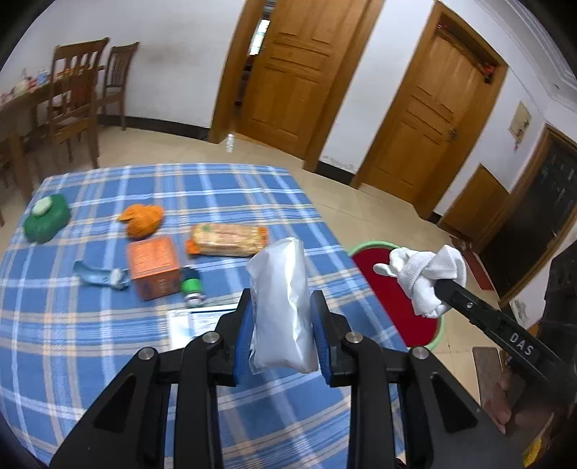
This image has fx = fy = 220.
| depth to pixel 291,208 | 0.38 m |
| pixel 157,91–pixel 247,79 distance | 0.88 m |
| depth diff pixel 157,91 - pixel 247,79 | -0.31 m |
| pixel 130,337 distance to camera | 0.16 m |
